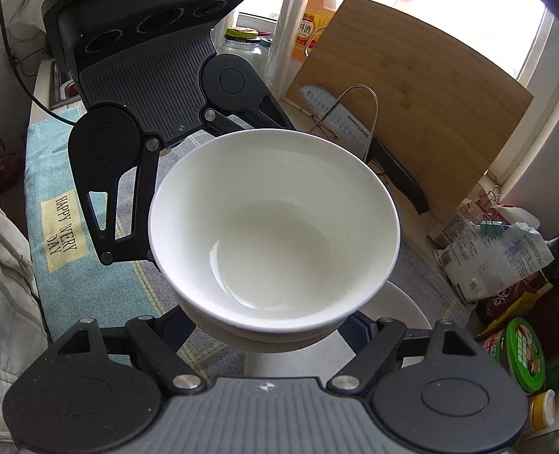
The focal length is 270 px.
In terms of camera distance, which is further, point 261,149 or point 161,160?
point 161,160

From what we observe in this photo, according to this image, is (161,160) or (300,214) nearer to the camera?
(300,214)

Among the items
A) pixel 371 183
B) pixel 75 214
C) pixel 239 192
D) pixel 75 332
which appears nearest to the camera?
pixel 75 332

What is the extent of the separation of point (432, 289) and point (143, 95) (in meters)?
0.366

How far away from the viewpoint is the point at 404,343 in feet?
0.268

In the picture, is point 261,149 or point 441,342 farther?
point 261,149

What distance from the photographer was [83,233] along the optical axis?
239 millimetres

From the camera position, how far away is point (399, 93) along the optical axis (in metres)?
0.335

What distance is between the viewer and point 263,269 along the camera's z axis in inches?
5.36

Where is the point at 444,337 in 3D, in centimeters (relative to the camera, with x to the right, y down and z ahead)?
(6.1, 3.9, 7.8)

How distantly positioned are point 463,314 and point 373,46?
41.5cm

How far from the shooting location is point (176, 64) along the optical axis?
0.125m

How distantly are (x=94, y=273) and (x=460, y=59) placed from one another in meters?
0.530

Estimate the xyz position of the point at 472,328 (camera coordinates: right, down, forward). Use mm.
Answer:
(274, 137, 286)

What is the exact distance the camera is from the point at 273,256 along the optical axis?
0.141m

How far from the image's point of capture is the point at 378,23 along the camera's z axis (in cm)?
32.2

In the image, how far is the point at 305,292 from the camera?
0.428ft

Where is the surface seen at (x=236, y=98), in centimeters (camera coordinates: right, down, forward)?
(-2.6, -8.1, 15.3)

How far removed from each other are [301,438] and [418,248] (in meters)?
0.378

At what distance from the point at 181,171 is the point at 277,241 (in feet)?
0.205

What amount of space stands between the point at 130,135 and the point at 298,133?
3.52 inches

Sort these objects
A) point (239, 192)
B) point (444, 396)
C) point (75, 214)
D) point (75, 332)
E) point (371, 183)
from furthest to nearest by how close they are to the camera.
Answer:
point (75, 214)
point (239, 192)
point (371, 183)
point (75, 332)
point (444, 396)

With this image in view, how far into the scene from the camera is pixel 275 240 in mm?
146
